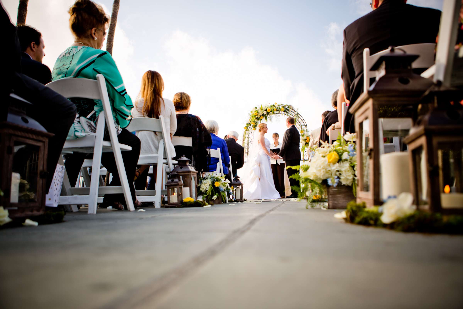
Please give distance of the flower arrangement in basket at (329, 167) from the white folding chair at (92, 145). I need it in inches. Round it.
55 inches
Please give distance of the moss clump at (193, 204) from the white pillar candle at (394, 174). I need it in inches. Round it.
73 inches
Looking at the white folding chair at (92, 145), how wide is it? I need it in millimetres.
387 millimetres
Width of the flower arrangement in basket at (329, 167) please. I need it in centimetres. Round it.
34 centimetres
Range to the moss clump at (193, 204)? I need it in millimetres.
3044 millimetres
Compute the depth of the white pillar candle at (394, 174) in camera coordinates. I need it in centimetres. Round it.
145 centimetres
